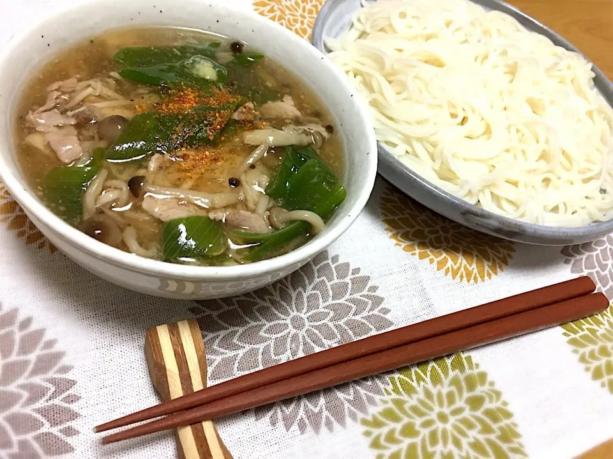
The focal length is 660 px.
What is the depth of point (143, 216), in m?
0.26
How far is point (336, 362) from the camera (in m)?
0.27
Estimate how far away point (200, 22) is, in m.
0.31
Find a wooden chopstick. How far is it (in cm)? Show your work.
Location: (381, 362)
Endpoints: (105, 438), (607, 300)
Span in the image = √((607 − 105)² + (438 − 300)²) = 521 px
Physical span ≈ 21.5 cm
Depth = focal length × physical span ÷ span in the image = 660 × 21.5 ÷ 521 = 27.2 cm
